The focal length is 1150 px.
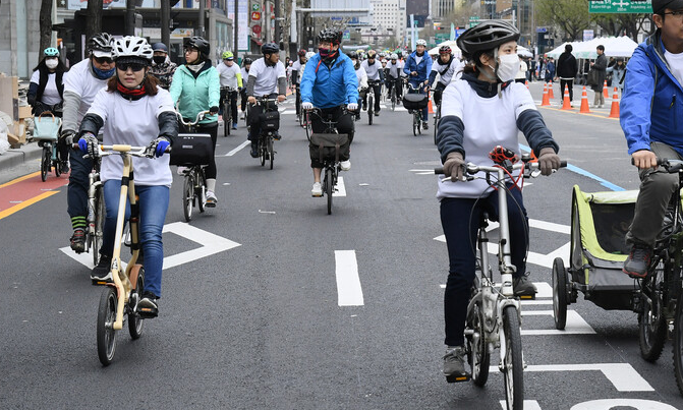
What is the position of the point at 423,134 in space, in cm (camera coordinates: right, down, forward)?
(184, -157, 2554)

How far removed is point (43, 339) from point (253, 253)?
3.20 metres

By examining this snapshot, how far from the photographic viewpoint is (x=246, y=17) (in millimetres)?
70195

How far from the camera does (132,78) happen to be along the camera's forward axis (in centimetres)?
684

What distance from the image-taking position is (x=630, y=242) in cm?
595

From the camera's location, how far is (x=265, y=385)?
5763 mm

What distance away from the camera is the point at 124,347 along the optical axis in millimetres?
6631

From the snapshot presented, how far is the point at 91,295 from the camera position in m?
8.11

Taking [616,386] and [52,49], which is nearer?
[616,386]

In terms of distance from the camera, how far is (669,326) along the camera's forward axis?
5892mm

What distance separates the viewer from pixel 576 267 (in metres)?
6.66

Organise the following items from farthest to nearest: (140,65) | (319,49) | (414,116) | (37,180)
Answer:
1. (414,116)
2. (37,180)
3. (319,49)
4. (140,65)

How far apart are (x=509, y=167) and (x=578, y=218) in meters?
1.82

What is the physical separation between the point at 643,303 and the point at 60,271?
488 centimetres

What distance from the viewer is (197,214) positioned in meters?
12.5

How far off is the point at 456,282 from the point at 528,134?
2.52 feet

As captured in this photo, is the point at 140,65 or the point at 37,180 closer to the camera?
the point at 140,65

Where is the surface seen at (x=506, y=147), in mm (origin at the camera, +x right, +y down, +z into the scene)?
(778, -274, 5406)

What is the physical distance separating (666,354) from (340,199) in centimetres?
775

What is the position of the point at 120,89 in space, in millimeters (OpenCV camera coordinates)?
(-1335, -702, 6941)

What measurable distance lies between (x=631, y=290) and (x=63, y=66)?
11.6 m

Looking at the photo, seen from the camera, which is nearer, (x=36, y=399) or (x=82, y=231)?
(x=36, y=399)

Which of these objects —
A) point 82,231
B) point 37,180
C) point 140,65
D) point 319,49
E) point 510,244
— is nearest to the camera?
point 510,244
